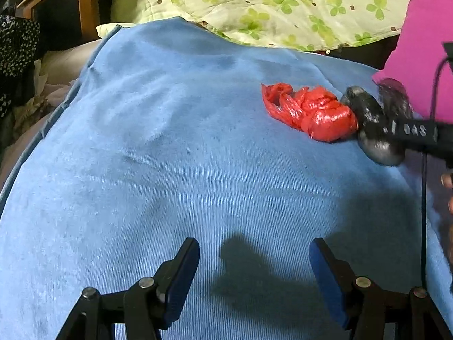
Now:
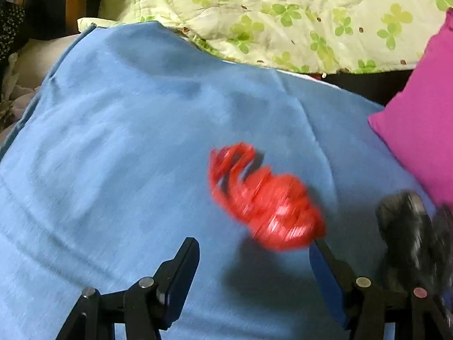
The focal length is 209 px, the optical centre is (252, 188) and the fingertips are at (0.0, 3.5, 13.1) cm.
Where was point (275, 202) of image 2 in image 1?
[317, 103]
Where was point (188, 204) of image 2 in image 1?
[250, 120]
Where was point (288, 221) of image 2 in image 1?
[329, 111]
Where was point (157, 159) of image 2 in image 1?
[215, 98]
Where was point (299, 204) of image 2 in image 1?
[334, 102]
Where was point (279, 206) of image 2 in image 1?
[320, 105]
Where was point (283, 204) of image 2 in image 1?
[323, 103]
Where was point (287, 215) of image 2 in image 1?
[327, 108]
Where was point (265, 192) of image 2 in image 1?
[309, 98]
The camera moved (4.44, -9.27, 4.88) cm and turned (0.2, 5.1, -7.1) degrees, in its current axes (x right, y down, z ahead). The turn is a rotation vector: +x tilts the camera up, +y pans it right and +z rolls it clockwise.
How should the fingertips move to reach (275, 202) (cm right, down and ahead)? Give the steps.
Match in image 1: (317, 103)
Lens distortion: too large to triangulate
Depth ≈ 15.7 cm
Right of the camera = (x - centre x) · depth / focal length = (275 - 252) · 15.7 / 209 = 1.7 cm
Down from the camera = (y - centre y) · depth / focal length = (202 - 188) · 15.7 / 209 = 1.1 cm
Offset = (right, down, depth) - fingertips = (1.7, 1.1, 15.7) - (0.0, 3.5, 13.1) = (1.7, -2.4, 2.6) cm
Would the fingertips close on that exact spot? no
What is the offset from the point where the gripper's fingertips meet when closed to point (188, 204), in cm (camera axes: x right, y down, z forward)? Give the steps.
Match in image 1: (250, 120)
Lens distortion: small
Corrected for the turn = (250, 120) rotated by (-0.2, -5.1, 7.1) degrees = (240, 120)
Shift in y = 120 - 204 = -84 px
Pixels from centre = 120 - 188 = -68 px
Depth = (focal length · move down - pixels from centre · move ahead) / shift = (209 · (-9.27) - (-68) · 4.88) / (-84) = (-1937.43 - (-331.84)) / (-84) = -1605.59 / (-84) = 19.1 cm
Right of the camera ≈ -6.1 cm
Down from the camera ≈ 1.6 cm
Offset = (right, down, depth) - fingertips = (-6.1, 1.6, 19.1) - (0.0, 3.5, 13.1) = (-6.1, -1.9, 6.0) cm
Would the fingertips close on that exact spot? no
